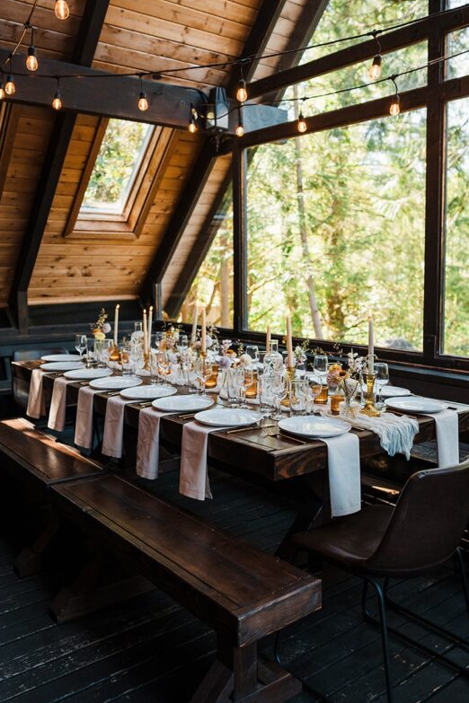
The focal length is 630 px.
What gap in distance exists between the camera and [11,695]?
2.08m

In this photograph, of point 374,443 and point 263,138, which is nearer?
point 374,443

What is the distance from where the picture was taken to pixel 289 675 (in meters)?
2.10

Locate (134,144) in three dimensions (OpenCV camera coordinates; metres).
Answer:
(-0.88, -1.81, 5.38)

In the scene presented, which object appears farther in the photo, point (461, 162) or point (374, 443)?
point (461, 162)

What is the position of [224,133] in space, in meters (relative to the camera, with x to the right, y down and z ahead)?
(-0.09, -1.85, 5.21)

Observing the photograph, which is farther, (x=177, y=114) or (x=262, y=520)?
(x=177, y=114)

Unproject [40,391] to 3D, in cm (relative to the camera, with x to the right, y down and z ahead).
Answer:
(-112, 23, 362)

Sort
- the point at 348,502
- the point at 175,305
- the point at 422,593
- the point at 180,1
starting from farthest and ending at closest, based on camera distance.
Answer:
the point at 175,305
the point at 180,1
the point at 422,593
the point at 348,502

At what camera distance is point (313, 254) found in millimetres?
4860

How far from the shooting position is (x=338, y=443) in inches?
88.0

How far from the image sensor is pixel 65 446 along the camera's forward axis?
332cm

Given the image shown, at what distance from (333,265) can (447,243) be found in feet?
3.44

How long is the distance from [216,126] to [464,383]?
2.95 m

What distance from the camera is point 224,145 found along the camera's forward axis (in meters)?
5.52

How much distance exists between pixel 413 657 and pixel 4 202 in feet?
13.8

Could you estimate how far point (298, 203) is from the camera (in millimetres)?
5007

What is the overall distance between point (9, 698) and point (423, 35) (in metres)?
4.00

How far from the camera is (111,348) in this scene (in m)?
3.78

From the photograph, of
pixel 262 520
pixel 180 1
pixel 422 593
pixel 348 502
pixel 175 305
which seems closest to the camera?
pixel 348 502

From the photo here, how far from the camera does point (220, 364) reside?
301 centimetres

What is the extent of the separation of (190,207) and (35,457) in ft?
11.1

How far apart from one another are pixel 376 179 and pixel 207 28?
195 centimetres
